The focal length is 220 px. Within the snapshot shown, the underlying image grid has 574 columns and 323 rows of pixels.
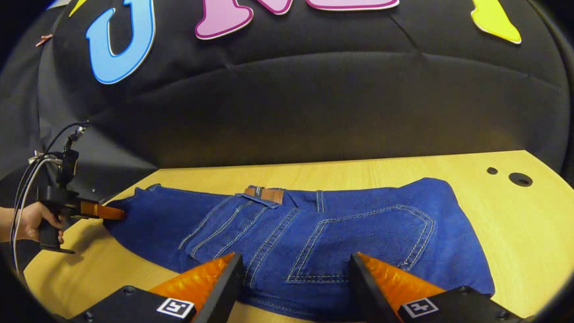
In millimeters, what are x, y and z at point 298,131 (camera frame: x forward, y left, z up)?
(432, -24, 71)

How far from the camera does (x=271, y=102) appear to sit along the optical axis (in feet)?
1.315

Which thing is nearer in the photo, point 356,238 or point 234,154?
point 356,238

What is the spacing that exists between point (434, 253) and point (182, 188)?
1.656 ft

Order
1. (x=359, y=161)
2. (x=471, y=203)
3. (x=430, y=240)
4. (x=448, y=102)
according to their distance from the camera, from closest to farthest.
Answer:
(x=430, y=240), (x=471, y=203), (x=448, y=102), (x=359, y=161)

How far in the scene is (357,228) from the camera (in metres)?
0.216

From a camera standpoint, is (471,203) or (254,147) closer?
(471,203)

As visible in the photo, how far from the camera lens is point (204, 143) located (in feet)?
1.674

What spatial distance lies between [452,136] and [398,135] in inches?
4.95

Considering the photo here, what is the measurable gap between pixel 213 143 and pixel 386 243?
17.96 inches

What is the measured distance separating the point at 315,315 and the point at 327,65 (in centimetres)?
39.2

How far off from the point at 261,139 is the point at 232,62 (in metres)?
0.200

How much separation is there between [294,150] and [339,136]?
0.107m

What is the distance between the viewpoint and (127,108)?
482mm

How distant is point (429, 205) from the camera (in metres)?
0.208

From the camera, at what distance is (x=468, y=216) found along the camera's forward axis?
200 mm

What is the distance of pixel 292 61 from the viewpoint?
1.109 ft

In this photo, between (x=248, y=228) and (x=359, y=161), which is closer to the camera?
(x=248, y=228)

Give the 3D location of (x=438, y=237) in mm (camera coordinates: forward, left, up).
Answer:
(161, -154, -86)

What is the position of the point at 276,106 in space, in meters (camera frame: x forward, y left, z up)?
(0.405, 0.021, 0.123)

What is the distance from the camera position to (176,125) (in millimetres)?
488

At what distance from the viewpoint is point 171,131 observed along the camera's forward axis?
1.664 ft

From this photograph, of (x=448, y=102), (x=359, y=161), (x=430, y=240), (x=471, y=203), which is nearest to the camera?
(x=430, y=240)
